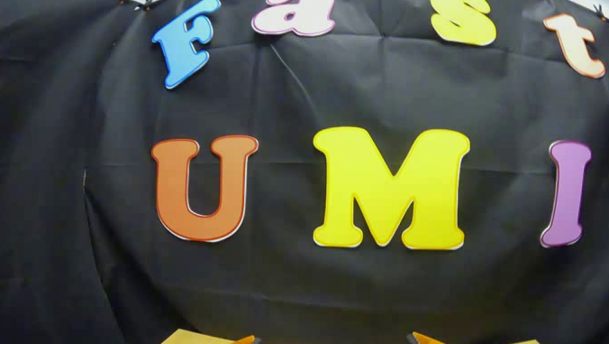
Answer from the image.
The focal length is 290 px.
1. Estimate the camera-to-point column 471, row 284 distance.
50.1 cm
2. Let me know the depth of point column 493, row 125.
51.7 cm
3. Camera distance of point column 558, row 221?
45.3 cm
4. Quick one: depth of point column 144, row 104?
71.0 cm
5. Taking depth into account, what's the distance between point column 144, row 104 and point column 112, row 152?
17.5 cm
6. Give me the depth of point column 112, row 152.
68.6 cm
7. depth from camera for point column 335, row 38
61.2 cm
